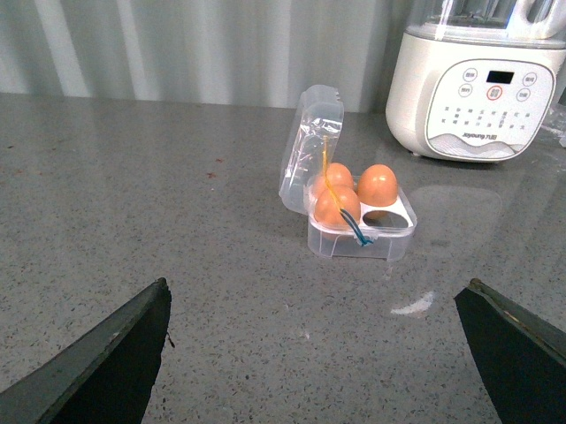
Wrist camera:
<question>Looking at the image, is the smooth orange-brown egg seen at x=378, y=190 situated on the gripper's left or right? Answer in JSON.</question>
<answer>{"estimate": "right"}</answer>
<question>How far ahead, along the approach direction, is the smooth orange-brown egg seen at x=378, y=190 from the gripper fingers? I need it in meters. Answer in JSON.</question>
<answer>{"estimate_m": 0.237}</answer>
